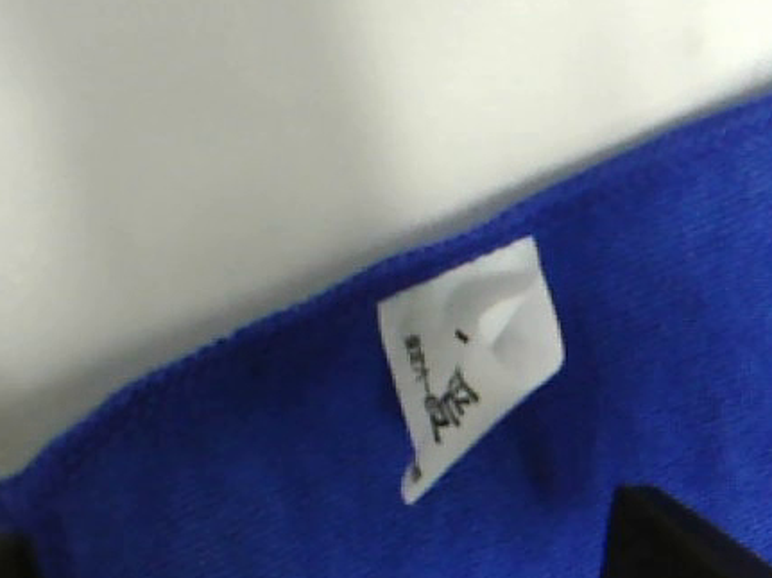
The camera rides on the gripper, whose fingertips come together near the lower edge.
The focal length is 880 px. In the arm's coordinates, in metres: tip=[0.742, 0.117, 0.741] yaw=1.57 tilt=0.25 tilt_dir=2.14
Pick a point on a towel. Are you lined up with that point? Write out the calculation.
Towel: at (699, 292)
Where the gripper would land: (316, 515)
Error right in the image ≈ 0.060 m
Error up in the image ≈ 0.032 m
Image right, in the arm's axes = (cos(yaw), sin(yaw)) = (cos(1.57), sin(1.57)) = (0.001, 1.000)
Image up, in the arm's axes = (-sin(yaw), cos(yaw)) = (-1.000, 0.001)
Move = error right · image right + error up · image up = 0.060 · (0.001, 1.000) + 0.032 · (-1.000, 0.001) = (-0.032, 0.060) m
New position = tip + move = (0.742, 0.117) + (-0.032, 0.060) = (0.710, 0.177) m
Distance to move = √((-0.032)² + 0.060²) = 0.068 m
Lined up (within 0.02 m)? 0.068 ≥ 0.02, so no
